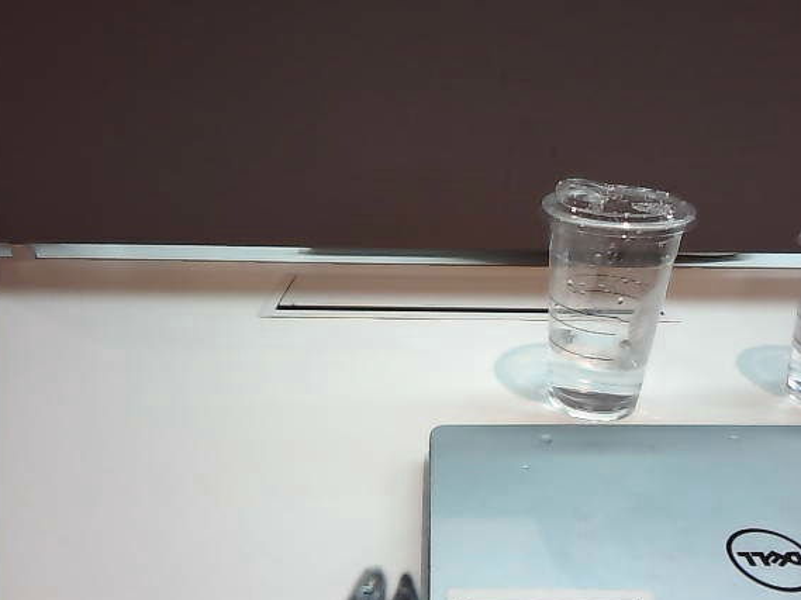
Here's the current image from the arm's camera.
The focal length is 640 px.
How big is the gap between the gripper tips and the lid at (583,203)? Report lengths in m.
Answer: 0.352 m from the fingertips.
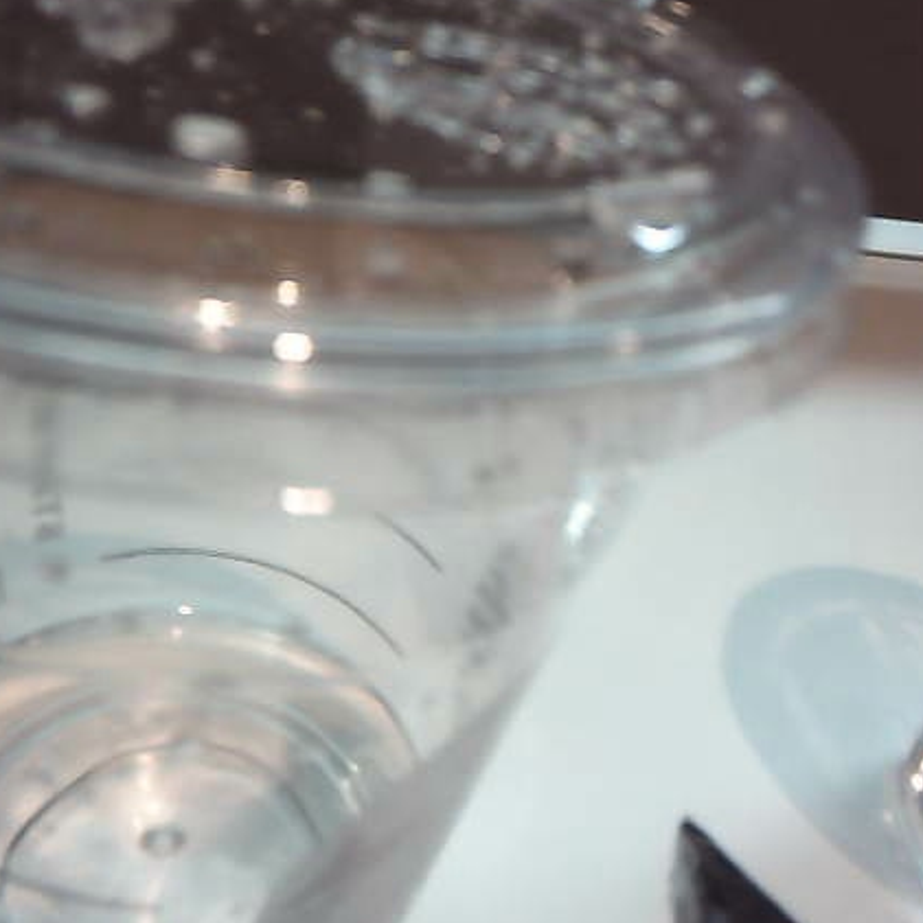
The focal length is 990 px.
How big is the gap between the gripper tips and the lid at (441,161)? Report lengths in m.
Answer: 0.379 m from the fingertips.
